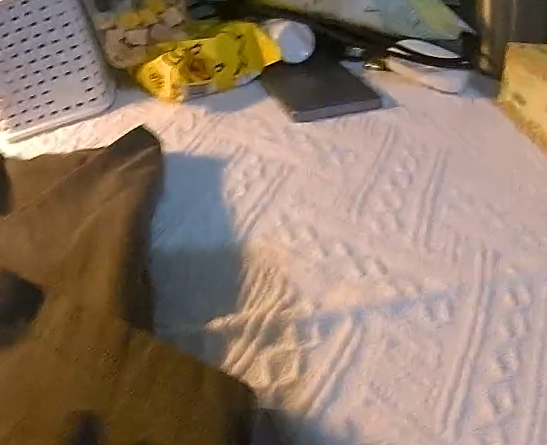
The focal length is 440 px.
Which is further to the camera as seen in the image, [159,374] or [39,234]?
[39,234]

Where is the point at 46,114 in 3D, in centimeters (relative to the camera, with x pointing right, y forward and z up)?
(-16.5, 30.0, 8.9)

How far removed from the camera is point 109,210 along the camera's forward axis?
0.183 meters

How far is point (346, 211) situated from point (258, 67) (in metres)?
0.153

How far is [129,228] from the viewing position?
0.174 meters

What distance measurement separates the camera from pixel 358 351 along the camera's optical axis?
151 millimetres

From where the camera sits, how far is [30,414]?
12.5 cm

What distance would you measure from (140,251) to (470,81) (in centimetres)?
28.0

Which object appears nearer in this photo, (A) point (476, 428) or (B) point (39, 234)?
(A) point (476, 428)

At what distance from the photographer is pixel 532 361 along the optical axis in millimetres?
142

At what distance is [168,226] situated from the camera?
0.206 m

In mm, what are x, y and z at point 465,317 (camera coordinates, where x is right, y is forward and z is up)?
(75, 158, -33)

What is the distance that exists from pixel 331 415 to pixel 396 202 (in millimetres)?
112

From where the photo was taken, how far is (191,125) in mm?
280

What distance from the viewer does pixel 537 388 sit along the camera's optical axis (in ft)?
0.437

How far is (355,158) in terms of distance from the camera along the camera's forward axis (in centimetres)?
23.9

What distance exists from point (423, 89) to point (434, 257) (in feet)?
0.534

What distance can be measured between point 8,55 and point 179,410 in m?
0.277

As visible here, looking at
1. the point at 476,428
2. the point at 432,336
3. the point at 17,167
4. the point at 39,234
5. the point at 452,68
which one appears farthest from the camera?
the point at 452,68

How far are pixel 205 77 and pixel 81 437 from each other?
25.7 centimetres

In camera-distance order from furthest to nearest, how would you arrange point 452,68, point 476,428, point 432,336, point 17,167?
point 452,68, point 17,167, point 432,336, point 476,428

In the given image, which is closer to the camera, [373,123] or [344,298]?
[344,298]

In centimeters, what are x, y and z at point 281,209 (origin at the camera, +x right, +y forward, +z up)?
(0.4, 21.0, 0.6)
